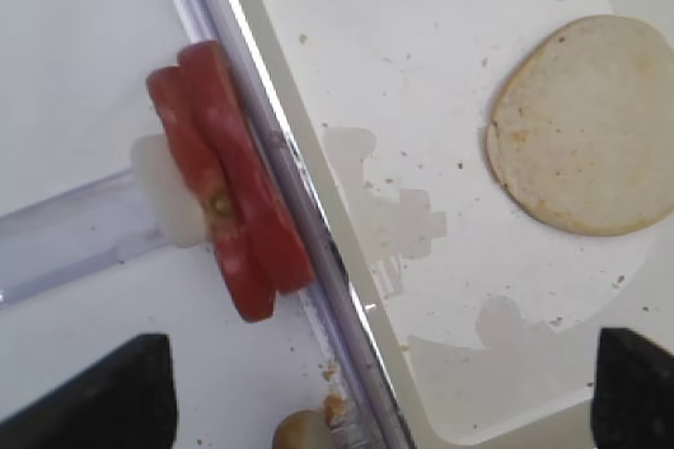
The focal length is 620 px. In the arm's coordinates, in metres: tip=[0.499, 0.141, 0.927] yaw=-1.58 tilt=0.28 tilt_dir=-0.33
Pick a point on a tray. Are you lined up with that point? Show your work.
Tray: at (480, 304)
Spot straight below the gripper: (350, 262)
Gap right in the picture ≈ 0.057 m
Gap up in the picture ≈ -0.020 m
Picture right, in the arm's axes = (cos(yaw), sin(yaw)) = (cos(-1.58), sin(-1.58)) = (-0.009, -1.000)
Picture up, in the arm's axes = (-sin(yaw), cos(yaw)) = (1.000, -0.009)
Move = gap right × picture right + gap up × picture up = 0.057 × (-0.009, -1.000) + (-0.020) × (1.000, -0.009) = (-0.021, -0.057) m
Target = tip + move = (0.499, 0.141) + (-0.021, -0.057) = (0.478, 0.084) m
Distance to move = √((-0.021)² + (-0.057)²) = 0.061 m
Lined up (within 0.02 m)? 0.061 ≥ 0.02, so no
